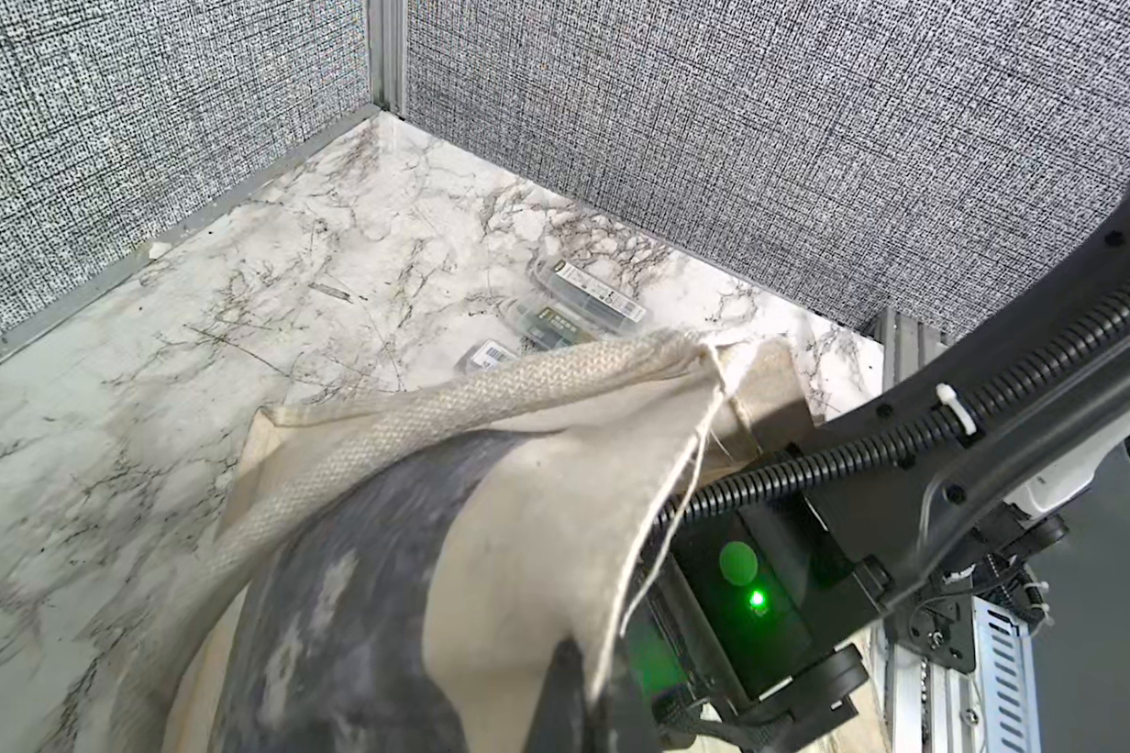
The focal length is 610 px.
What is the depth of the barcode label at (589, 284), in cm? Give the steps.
Actual size ≈ 10.6 cm
Edge pixels: (558, 265), (642, 317)
Apparent size = √((642 - 558)² + (317 - 265)²) = 99 px
Distance = focal length · actual size / apparent size = 610 · 10.6 / 99 = 65.3 cm
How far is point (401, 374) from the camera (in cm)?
54.0
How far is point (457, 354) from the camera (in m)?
0.569
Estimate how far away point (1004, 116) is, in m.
0.582
